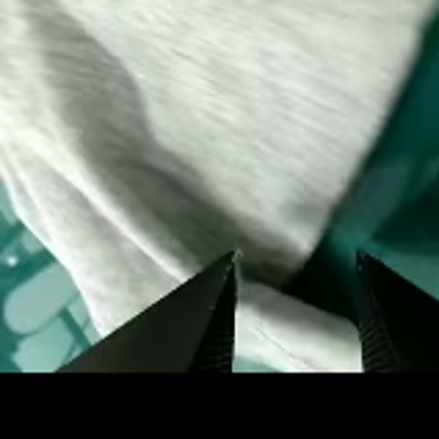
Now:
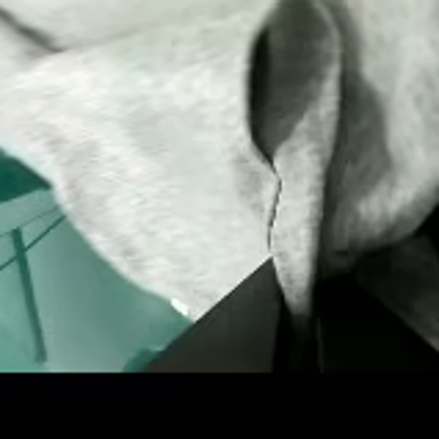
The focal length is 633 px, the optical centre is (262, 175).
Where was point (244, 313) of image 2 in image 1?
on the gripper
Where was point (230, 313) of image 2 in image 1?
on the gripper
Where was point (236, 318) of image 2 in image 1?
on the gripper
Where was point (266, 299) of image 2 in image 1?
on the gripper
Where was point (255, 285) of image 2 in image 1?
on the gripper
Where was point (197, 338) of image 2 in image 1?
on the gripper
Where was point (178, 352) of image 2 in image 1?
on the gripper
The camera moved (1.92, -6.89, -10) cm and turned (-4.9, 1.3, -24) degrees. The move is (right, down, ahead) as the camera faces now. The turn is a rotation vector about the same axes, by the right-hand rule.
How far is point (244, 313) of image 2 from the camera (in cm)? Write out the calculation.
Same point in image 1: it moves with the camera, so can't triangulate
Estimated depth: about 12.7 cm
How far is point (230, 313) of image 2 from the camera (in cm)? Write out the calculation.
Same point in image 1: it moves with the camera, so can't triangulate
Estimated depth: about 12.7 cm
